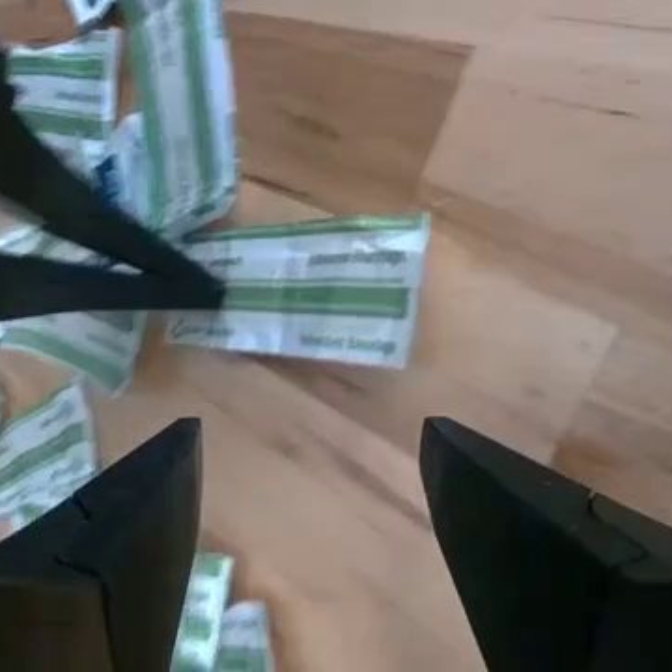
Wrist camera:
Prompt: Teleop check: in the wrist view, should I jog up or down to line up with the green-striped bandage sachet located at 180,58, and how far?
1: down by 7.1 cm 2: up by 7.1 cm
Response: 2

Prompt: Teleop check: in the wrist view, should I jog up or down to line up with the green-and-white strip sachet located at 320,277, and how far? Measure in centimeters.
Response: up by 1.6 cm

Prompt: How much more forward travel do the fingers need to be level with the green-striped bandage sachet located at 180,58?
1: 5.3 cm 2: 10.8 cm
Response: 2

Prompt: Along the direction of approach, how far does the green-and-white strip sachet located at 320,277 lie ahead of the tips?
1: 5.2 cm 2: 8.6 cm
Response: 1

Prompt: What side-to-side motion aligns the claw with the green-striped bandage sachet located at 180,58?
1: right by 3.6 cm 2: left by 3.6 cm
Response: 2

